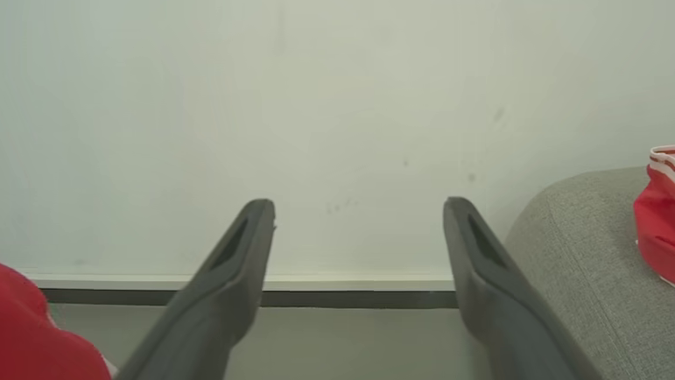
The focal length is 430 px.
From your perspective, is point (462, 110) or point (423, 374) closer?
point (462, 110)

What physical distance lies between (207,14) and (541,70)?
1.357ft

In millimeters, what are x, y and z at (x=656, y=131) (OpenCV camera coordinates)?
(410, -76, 506)

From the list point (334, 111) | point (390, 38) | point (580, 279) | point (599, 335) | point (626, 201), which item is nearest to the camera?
point (599, 335)

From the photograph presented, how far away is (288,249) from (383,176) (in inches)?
8.13

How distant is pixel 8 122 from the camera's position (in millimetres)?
656

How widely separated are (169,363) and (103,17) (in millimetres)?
608

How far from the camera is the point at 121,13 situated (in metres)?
0.55

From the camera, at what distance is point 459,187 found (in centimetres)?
58.7

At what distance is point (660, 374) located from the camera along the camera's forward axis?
0.23 m

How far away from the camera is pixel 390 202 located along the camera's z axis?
619 millimetres

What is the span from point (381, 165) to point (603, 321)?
36.4cm

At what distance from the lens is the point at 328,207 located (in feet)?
2.10

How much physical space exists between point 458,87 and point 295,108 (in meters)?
0.21

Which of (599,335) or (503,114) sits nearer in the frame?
(599,335)

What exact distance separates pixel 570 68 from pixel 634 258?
0.29m

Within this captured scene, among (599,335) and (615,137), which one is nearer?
(599,335)

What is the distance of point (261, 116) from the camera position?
0.59 metres

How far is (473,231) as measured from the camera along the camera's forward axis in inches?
3.84

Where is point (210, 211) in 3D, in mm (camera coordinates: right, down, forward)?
(-197, 34, 678)

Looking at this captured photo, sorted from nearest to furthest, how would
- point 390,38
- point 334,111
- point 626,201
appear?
point 626,201, point 390,38, point 334,111

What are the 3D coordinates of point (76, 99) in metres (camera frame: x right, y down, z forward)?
(-0.365, -0.127, 0.619)

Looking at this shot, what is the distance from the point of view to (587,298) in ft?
0.98
